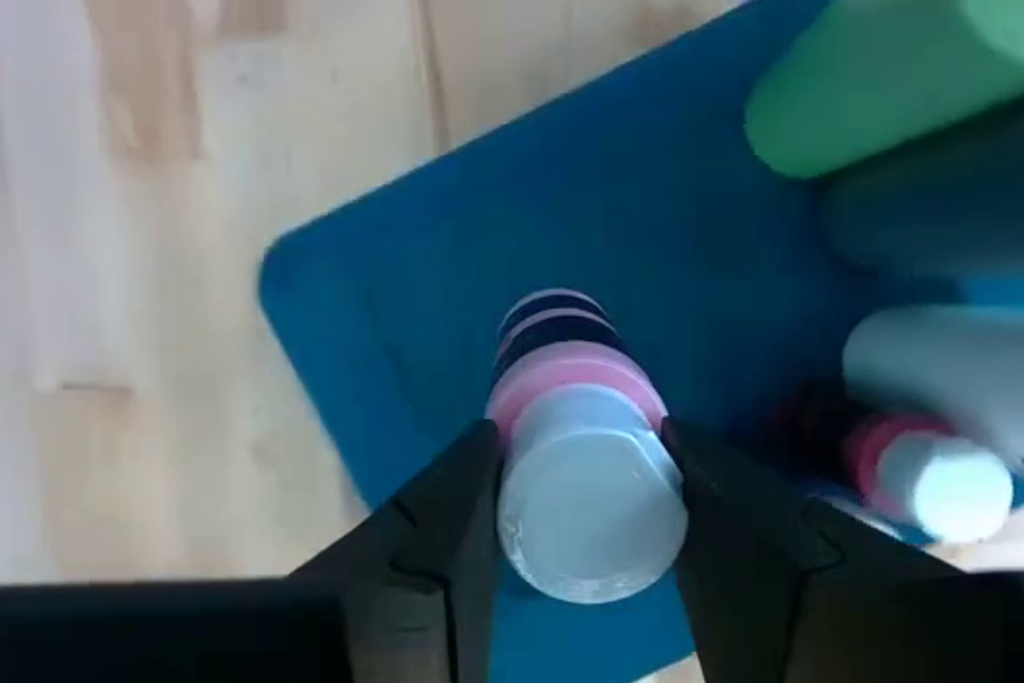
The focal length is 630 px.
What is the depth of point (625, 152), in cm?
26.1
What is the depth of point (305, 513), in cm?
27.9
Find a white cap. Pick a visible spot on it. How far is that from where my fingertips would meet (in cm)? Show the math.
Where the fingertips would meet: pixel (595, 451), depth ~ 10.9 cm
White cap: pixel (590, 503), depth ~ 8.5 cm
Ahead = object depth - fingertip depth = 8.5 - 10.9 = -2.4 cm
Right of the fingertips ~ -0.3 cm
Down from the fingertips ~ 0.3 cm
Total distance = sqrt(ahead**2 + right**2 + down**2) = sqrt((-2.4)**2 + (-0.3)**2 + 0.3**2) = 2.4 cm
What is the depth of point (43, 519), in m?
0.282
